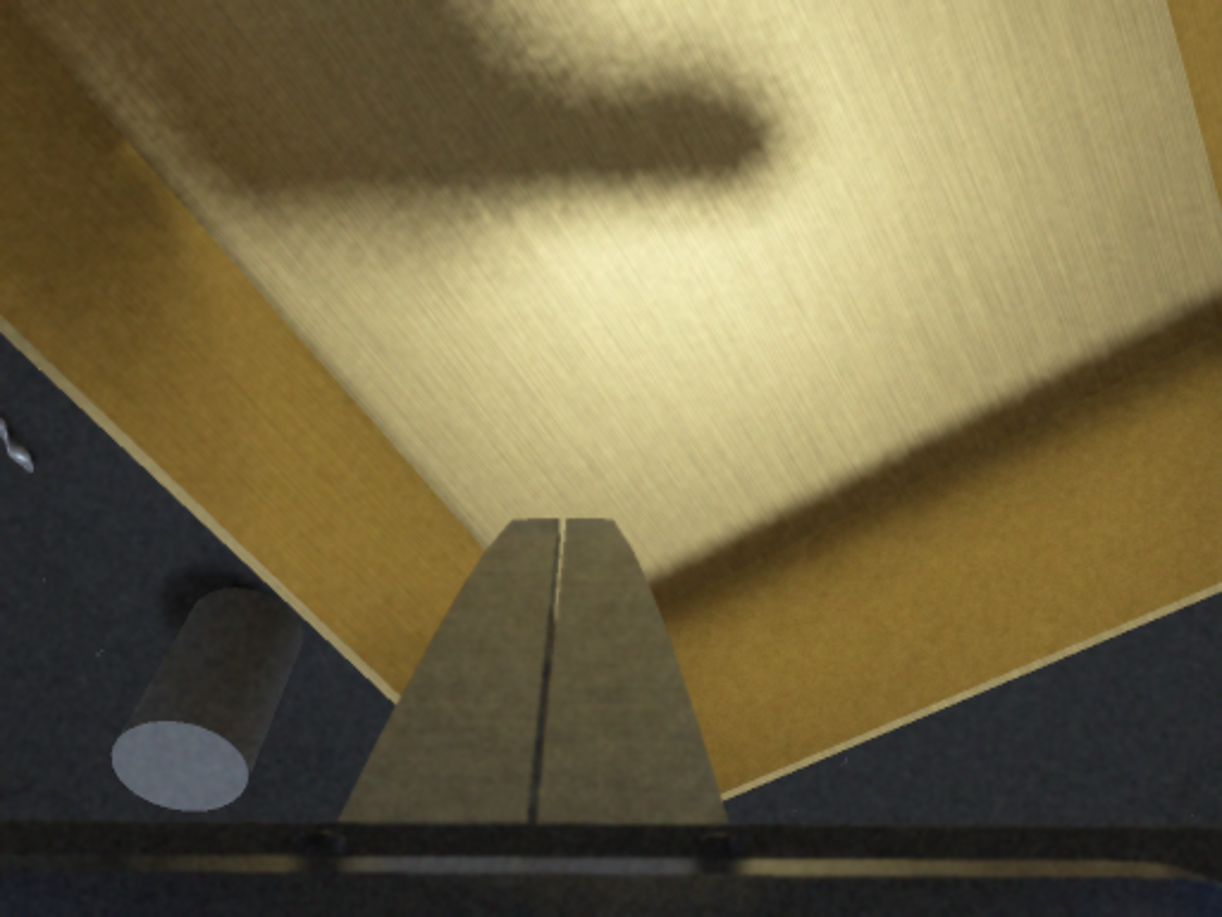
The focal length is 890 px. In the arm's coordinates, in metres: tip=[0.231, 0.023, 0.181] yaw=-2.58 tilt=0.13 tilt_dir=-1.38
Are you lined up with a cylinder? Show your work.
Cylinder: pixel (211, 703)
Where the gripper would land: (571, 270)
Error right in the picture ≈ -0.099 m
Error up in the picture ≈ -0.101 m
Picture right, in the arm's axes = (cos(yaw), sin(yaw)) = (cos(-2.58), sin(-2.58)) = (-0.846, -0.533)
Picture up, in the arm's axes = (-sin(yaw), cos(yaw)) = (0.533, -0.846)
Move = error right × picture right + error up × picture up = -0.099 × (-0.846, -0.533) + (-0.101) × (0.533, -0.846) = (0.030, 0.138) m
Goal = tip + move = (0.231, 0.023) + (0.030, 0.138) = (0.261, 0.161) m
Distance to move = √(0.030² + 0.138²) = 0.141 m
Lined up (within 0.02 m)? 0.141 ≥ 0.02, so no
